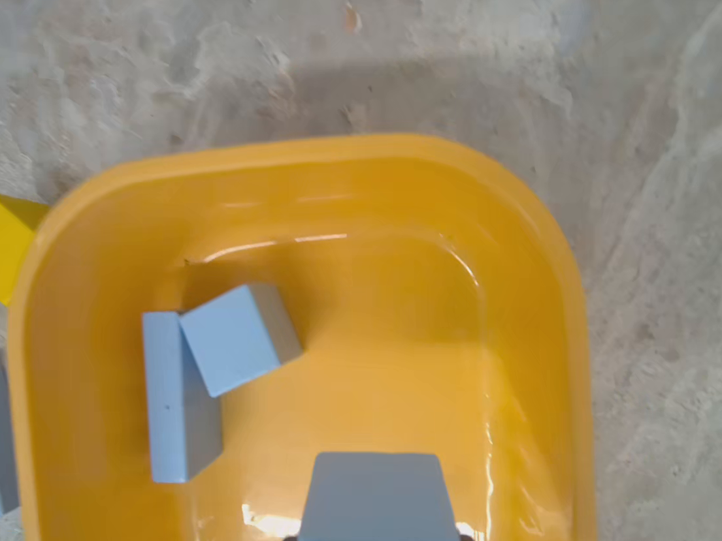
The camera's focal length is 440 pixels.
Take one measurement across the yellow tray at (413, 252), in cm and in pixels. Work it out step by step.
Physical span: about 16.6 cm
Opposite edges: (14, 417), (590, 400)
Span in the image = sqrt((590 - 14)^2 + (417 - 400)^2) = 576 px
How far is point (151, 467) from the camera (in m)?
0.166
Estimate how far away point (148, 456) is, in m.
0.176
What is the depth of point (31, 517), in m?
0.134
